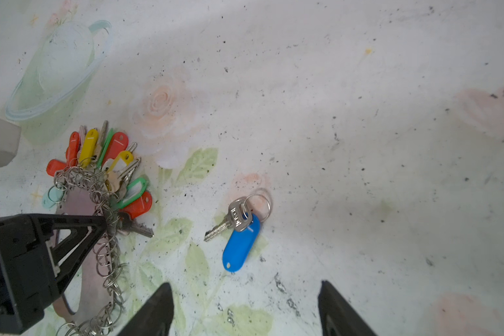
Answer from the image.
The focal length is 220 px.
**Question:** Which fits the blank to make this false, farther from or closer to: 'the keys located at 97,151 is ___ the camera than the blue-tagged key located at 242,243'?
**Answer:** Closer to

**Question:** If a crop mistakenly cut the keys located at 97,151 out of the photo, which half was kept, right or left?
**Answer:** Right

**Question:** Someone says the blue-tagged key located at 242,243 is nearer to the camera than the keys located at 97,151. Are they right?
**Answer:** Yes

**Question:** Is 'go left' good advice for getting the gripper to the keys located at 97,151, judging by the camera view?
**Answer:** Yes

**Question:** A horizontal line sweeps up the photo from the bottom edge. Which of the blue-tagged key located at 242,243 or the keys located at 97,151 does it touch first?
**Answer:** The blue-tagged key

